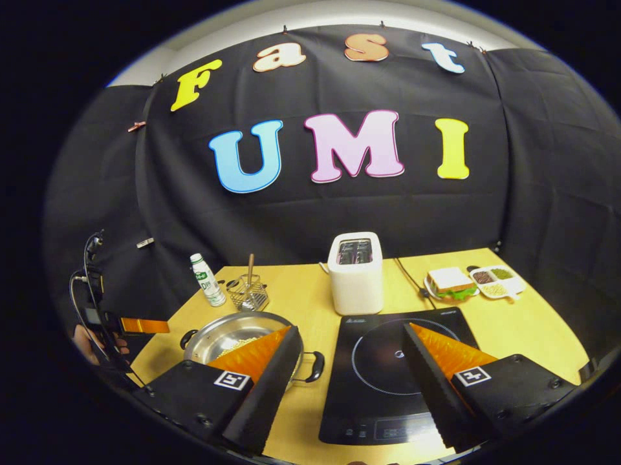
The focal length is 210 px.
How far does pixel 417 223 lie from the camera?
0.83m

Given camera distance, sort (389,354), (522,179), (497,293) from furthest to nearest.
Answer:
1. (522,179)
2. (497,293)
3. (389,354)

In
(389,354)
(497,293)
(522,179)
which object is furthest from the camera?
(522,179)

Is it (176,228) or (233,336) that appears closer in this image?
(233,336)

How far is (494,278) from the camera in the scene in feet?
1.44

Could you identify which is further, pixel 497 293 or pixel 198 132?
pixel 198 132

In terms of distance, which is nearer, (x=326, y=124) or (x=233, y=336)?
(x=233, y=336)

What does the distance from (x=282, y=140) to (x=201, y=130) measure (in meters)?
0.41

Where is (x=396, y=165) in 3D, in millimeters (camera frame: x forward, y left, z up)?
(754, -337, 312)

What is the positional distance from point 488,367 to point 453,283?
1.675 feet

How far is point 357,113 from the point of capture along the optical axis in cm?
70.0

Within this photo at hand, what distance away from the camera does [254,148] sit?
802 millimetres

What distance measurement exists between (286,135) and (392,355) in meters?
0.88

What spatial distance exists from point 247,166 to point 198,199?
29.5cm

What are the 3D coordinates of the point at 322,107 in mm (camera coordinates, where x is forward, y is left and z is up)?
(709, -21, 576)

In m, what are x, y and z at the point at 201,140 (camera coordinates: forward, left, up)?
(0.775, 0.523, 0.470)

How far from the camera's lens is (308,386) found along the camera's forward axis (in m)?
0.30

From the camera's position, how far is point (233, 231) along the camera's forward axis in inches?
36.96

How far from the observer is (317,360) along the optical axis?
1.013 ft

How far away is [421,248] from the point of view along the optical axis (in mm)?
866

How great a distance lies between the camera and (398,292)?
1.816ft

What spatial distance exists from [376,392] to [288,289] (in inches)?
19.84

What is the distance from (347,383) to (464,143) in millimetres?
1048
